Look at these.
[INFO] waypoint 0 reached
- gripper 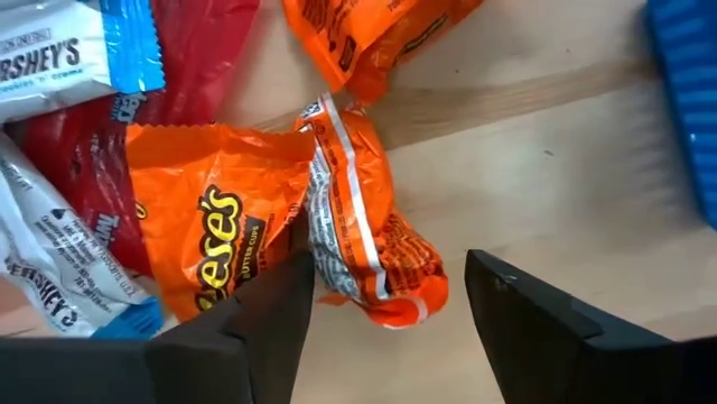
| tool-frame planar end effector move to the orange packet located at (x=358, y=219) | left: 1.1 centimeters and up: 1.9 centimeters |
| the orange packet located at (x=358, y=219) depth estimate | 9.5 centimeters |
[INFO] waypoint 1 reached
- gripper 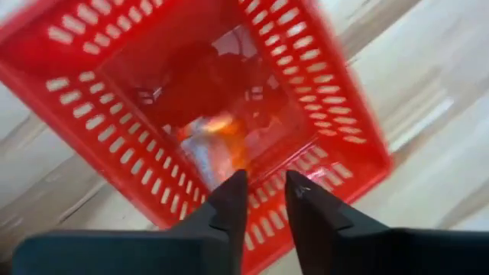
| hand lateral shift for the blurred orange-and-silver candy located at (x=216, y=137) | left: 2.9 centimeters |
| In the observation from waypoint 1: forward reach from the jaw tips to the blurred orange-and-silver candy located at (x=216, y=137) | 5.3 centimeters |
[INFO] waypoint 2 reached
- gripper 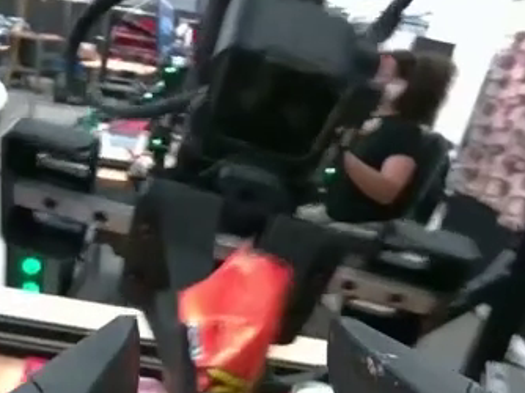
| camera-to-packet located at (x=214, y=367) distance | 12.7 centimeters |
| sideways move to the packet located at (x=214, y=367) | left: 0.5 centimeters |
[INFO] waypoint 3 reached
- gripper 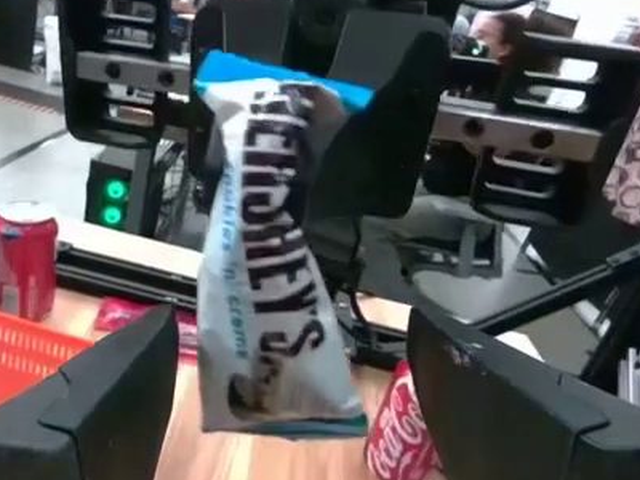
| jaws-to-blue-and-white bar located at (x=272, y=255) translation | left: 0.6 centimeters, up: 2.0 centimeters and back: 0.7 centimeters |
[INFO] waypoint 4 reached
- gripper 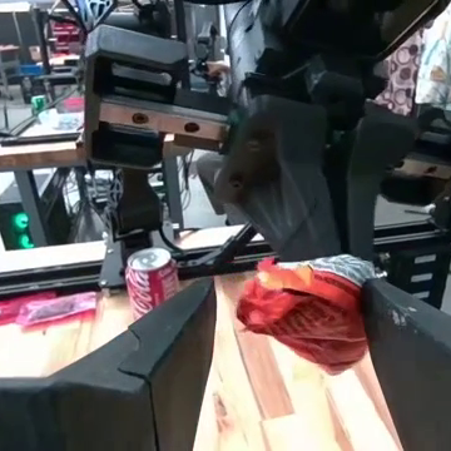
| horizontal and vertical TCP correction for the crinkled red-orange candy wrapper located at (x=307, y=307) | right: 0.4 centimeters and down: 0.4 centimeters |
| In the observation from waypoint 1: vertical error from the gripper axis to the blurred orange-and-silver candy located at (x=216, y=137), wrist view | up: 0.2 centimeters |
